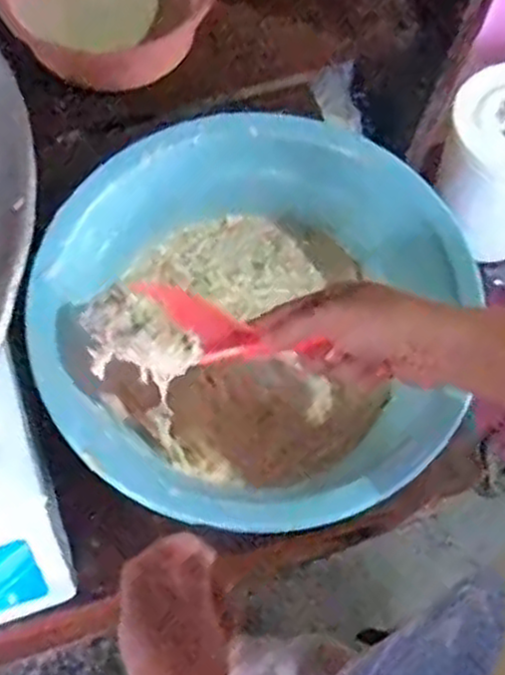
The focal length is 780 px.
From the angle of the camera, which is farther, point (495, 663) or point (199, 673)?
point (199, 673)

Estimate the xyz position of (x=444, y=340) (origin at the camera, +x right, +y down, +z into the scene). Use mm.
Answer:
(109, 2, 452)

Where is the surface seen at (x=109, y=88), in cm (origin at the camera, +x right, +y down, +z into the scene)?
(-17.3, -29.8, 93.9)

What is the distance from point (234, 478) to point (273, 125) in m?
0.25

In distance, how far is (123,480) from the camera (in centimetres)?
46.5

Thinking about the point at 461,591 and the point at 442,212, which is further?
the point at 442,212

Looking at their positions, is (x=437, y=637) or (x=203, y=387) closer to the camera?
(x=437, y=637)

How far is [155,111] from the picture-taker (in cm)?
95.5

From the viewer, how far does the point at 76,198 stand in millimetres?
533

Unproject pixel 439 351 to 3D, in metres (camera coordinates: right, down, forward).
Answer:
(0.107, 0.008, 0.455)

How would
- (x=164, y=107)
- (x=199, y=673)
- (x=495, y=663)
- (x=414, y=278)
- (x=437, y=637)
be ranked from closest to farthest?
(x=495, y=663)
(x=437, y=637)
(x=199, y=673)
(x=414, y=278)
(x=164, y=107)

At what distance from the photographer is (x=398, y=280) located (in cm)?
57.9

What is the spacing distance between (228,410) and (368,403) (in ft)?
0.32

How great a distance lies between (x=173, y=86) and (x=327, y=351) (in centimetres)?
60.0

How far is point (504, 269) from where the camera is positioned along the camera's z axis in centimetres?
142.3

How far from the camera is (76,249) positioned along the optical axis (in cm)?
53.5

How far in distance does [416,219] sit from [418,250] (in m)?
0.02

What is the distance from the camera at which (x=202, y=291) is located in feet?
1.96

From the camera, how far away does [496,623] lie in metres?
0.24

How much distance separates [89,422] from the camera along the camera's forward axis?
1.602 feet

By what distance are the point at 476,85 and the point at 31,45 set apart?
68.1 centimetres

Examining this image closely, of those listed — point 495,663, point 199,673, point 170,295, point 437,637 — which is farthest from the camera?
point 170,295

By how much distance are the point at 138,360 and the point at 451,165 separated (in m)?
1.00
